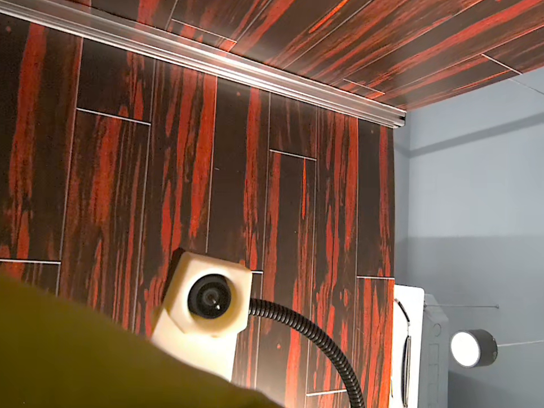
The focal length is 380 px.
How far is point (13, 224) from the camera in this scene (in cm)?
57.0

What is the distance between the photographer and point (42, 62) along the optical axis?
2.002 feet

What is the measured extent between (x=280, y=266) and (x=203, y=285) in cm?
58.5

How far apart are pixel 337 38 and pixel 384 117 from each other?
31.2 cm

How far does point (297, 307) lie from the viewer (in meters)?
0.752

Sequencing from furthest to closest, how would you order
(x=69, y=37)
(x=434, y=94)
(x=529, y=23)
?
(x=434, y=94) > (x=69, y=37) > (x=529, y=23)

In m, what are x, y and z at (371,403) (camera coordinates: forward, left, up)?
(0.807, -0.222, -0.414)

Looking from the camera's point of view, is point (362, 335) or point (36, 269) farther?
point (362, 335)

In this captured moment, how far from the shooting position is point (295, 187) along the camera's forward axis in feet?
2.555

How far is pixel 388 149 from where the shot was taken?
897 mm

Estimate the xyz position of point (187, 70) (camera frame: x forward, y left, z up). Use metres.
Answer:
(0.709, 0.150, 0.223)

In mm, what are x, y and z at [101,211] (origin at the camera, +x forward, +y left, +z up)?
(621, 271, -13)

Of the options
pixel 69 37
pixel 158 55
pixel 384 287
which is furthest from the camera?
pixel 384 287

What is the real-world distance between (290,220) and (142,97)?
340mm

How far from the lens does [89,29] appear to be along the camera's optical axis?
632 millimetres

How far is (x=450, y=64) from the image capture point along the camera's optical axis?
66.0cm

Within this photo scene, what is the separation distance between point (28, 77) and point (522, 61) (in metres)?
0.783

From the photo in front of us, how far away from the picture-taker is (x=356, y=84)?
783mm

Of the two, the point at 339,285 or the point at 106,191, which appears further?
the point at 339,285

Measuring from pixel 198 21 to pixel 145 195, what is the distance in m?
0.275

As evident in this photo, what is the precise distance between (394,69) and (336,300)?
0.440 meters

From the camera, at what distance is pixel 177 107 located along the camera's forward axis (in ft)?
2.276

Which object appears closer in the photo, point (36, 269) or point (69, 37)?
point (36, 269)
